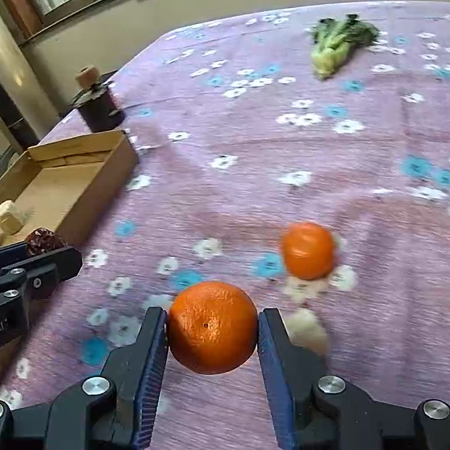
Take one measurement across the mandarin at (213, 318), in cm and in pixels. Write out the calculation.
Physical span ~ 3.3 cm
Edge pixels: (213, 280), (213, 375)
Apparent span = 375 - 280 = 95 px
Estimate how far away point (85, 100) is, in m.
0.451
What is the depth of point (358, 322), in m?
0.181
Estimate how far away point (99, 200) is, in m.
0.331
